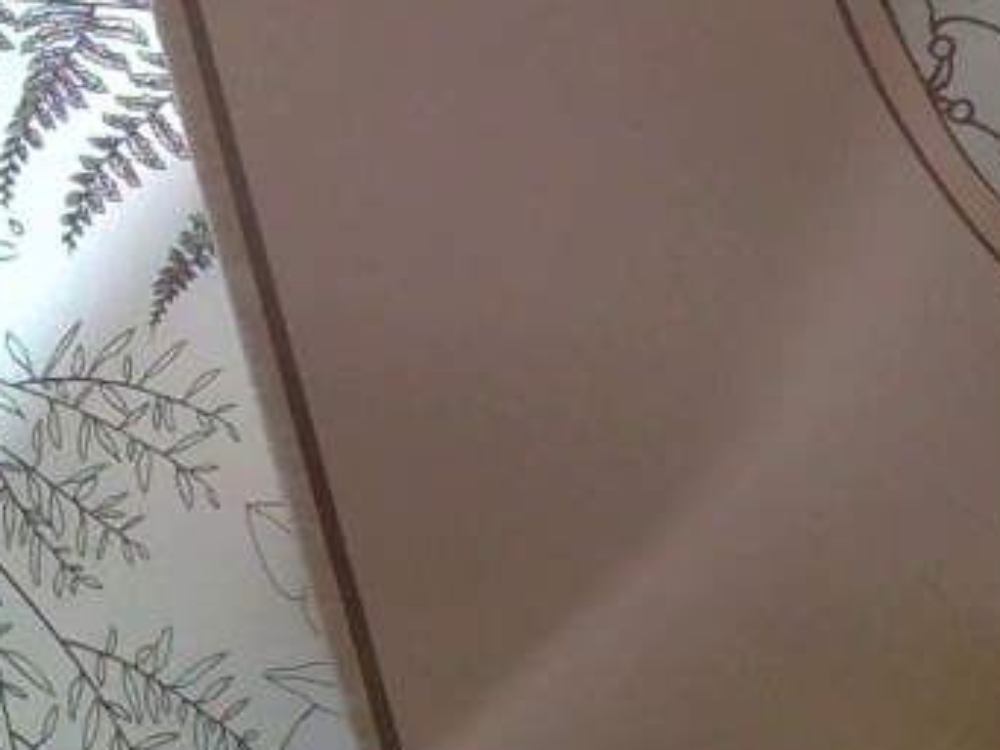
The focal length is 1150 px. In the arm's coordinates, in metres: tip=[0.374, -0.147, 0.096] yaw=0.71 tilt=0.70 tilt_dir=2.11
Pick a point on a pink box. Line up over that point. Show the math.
Pink box: at (664, 165)
Going straight down, the gripper lands at: (450, 687)
Gap right in the picture ≈ 0.022 m
Gap up in the picture ≈ 0.048 m
Picture right, in the arm's axes = (cos(yaw), sin(yaw)) = (cos(0.71), sin(0.71)) = (0.758, 0.652)
Picture up, in the arm's axes = (-sin(yaw), cos(yaw)) = (-0.652, 0.758)
Move = gap right * picture right + gap up * picture up = 0.022 * (0.758, 0.652) + 0.048 * (-0.652, 0.758) = (-0.015, 0.051) m
Goal = tip + move = (0.374, -0.147) + (-0.015, 0.051) = (0.359, -0.096) m
Length of the move = sqrt((-0.015)^2 + 0.051^2) = 0.053 m
Already lined up (within 0.02 m)? 0.053 >= 0.02, so no
